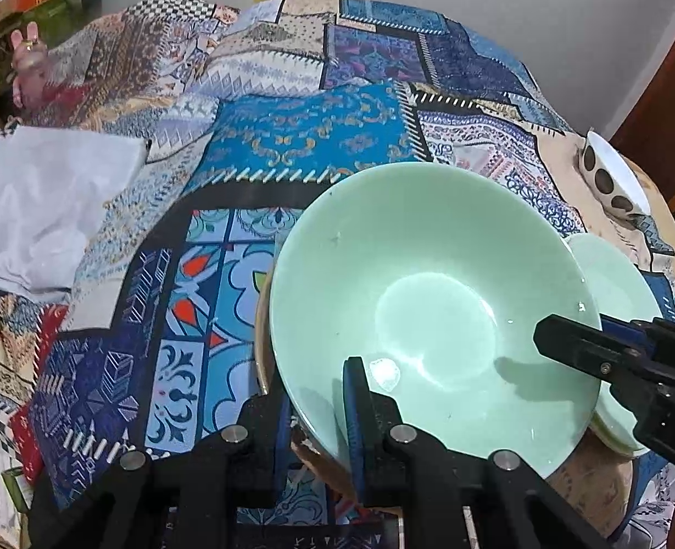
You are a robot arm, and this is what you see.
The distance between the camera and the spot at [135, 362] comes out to 16.2 centimeters.
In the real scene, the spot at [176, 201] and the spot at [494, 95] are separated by 55.9 centimeters, point to point.
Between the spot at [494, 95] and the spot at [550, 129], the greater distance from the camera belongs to the spot at [494, 95].
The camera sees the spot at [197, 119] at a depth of 40.0 centimeters.
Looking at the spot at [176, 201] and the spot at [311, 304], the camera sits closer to the spot at [311, 304].
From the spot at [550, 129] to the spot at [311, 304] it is 45.0 centimeters.
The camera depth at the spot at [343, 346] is 14.2 centimeters.
